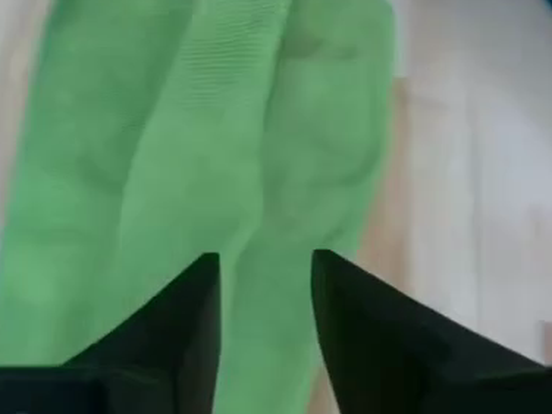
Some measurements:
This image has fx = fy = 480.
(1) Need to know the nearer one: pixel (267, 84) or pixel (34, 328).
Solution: Pixel (34, 328)
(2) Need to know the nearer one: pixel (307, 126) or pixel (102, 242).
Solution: Pixel (102, 242)
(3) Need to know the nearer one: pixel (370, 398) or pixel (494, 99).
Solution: Pixel (370, 398)
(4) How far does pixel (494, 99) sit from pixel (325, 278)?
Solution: About 0.284 meters
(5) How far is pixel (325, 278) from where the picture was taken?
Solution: About 0.095 meters
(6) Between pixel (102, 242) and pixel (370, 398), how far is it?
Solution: About 0.187 meters
